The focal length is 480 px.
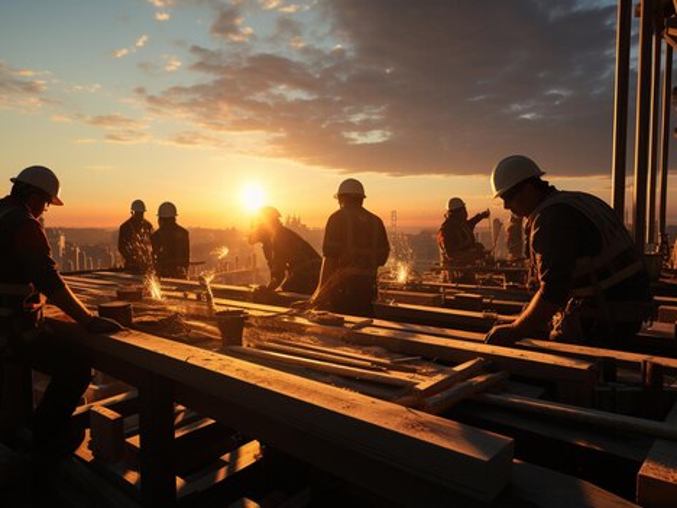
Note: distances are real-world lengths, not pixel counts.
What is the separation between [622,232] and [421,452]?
258cm

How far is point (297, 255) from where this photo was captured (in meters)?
7.11

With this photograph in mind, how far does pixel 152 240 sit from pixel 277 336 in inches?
328

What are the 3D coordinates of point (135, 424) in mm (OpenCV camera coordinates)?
(-1886, 1583, 4443)

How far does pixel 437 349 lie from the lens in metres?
3.02

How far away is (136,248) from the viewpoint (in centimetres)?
1107

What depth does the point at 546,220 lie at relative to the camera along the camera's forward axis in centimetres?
308

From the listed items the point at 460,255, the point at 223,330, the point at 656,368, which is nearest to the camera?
the point at 656,368

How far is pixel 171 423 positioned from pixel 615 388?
2448mm

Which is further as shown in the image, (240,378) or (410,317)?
(410,317)

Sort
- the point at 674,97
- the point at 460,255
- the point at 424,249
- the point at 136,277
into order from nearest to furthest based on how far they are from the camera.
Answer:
the point at 136,277, the point at 460,255, the point at 674,97, the point at 424,249

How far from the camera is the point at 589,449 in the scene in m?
1.98

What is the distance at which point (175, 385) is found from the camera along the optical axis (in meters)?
2.93

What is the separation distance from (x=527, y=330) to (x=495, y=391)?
0.67 m

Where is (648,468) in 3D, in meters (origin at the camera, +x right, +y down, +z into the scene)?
(1.03, 0.71, 1.61)

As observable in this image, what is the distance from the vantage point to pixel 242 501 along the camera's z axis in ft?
9.84

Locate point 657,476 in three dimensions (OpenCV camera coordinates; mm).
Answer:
(1020, 713, 1550)

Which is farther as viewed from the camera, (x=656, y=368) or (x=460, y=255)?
(x=460, y=255)

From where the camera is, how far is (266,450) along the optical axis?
3.54 m

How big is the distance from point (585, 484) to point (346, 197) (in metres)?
4.81

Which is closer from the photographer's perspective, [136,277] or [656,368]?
[656,368]

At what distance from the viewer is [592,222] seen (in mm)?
3192

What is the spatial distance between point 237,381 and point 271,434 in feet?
1.02
